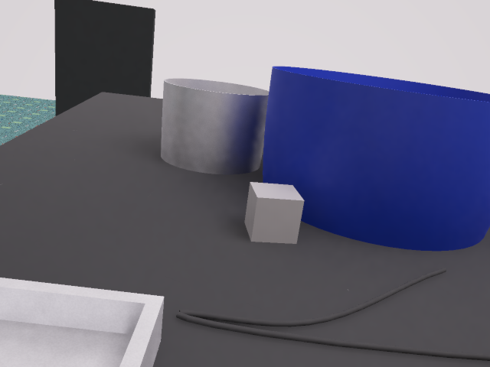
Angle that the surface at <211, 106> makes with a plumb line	1 deg
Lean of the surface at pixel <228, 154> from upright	2 deg
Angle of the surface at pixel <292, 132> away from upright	2 deg
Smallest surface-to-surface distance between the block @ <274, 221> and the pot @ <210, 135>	4.8 inches
